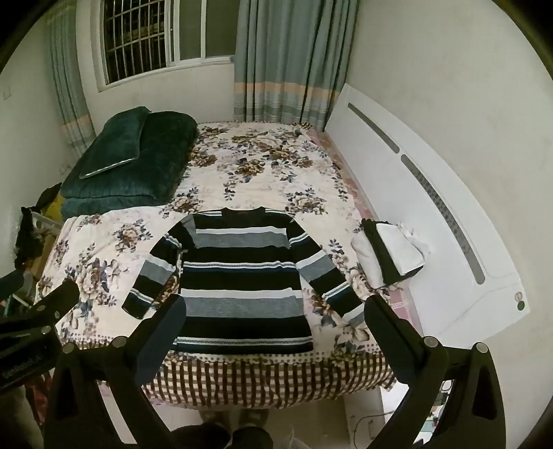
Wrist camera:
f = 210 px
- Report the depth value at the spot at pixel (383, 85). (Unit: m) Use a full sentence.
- The z-distance from the camera to the spot at pixel (383, 85) is 0.881 m.
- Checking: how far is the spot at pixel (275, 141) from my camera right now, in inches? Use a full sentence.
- The distance from the camera to the spot at pixel (275, 141) is 50.4 in.
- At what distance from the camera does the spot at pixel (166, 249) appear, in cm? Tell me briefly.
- The depth of the spot at pixel (166, 249) is 73.8 cm.
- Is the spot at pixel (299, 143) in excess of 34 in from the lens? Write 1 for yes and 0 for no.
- 1
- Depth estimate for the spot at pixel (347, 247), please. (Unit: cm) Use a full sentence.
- From the viewpoint of this photo, the spot at pixel (347, 247) is 85.1 cm away.
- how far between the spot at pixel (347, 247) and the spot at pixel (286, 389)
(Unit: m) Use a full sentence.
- The straight-line distance between the spot at pixel (347, 247) and the spot at pixel (286, 389) is 0.594 m.
